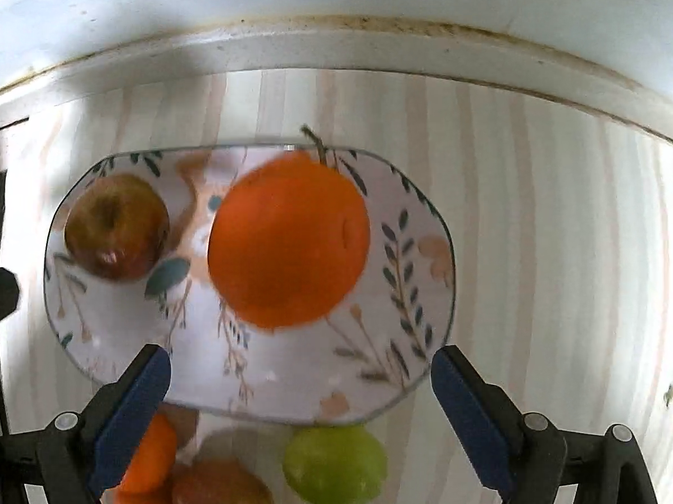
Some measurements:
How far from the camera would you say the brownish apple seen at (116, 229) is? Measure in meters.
0.171 meters
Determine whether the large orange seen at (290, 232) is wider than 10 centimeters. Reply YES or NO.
NO
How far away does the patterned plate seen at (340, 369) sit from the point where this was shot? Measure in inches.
7.9 inches
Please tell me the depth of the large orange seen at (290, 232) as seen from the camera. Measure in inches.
5.6 inches
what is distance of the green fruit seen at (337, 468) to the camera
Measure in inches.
6.3 inches
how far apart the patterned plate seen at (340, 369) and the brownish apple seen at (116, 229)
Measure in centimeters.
15.3 centimeters
